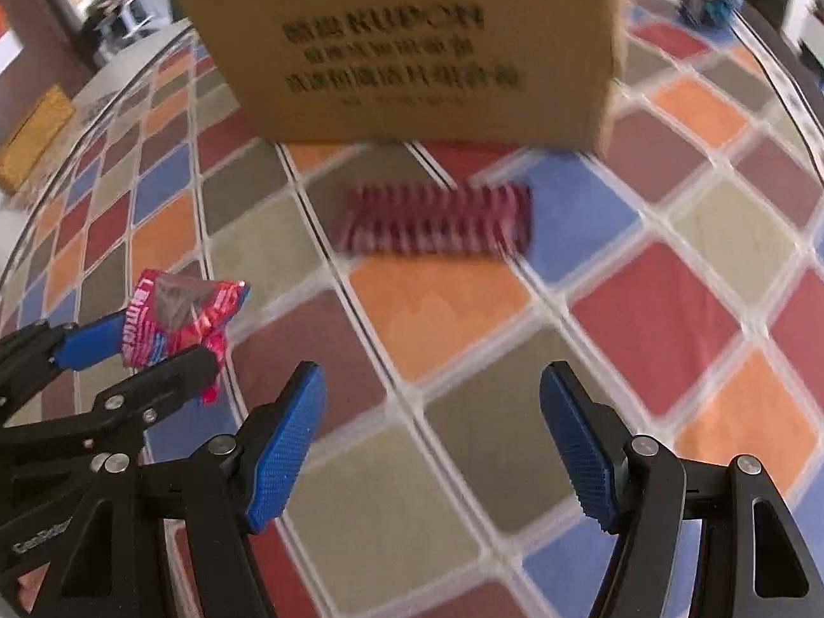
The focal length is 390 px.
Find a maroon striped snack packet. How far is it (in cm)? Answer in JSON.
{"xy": [411, 220], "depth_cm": 19.1}
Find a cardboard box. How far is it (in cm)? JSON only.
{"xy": [450, 4], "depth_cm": 14.1}
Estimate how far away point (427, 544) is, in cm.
12.1
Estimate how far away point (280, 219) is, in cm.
22.0
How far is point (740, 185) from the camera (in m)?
0.176
